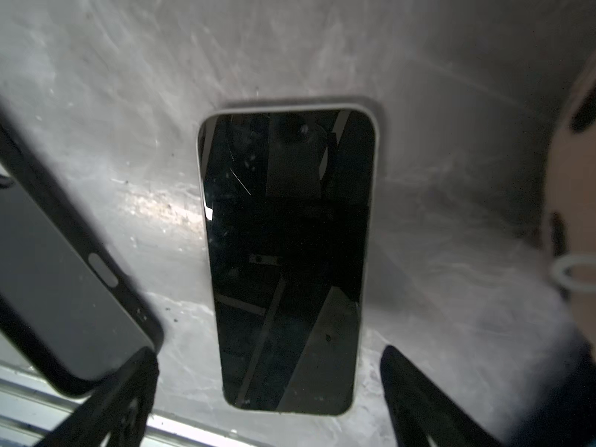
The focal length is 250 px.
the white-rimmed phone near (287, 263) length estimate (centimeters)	15.2
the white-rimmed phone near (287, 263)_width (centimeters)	7.2
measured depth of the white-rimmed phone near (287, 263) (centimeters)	11.5
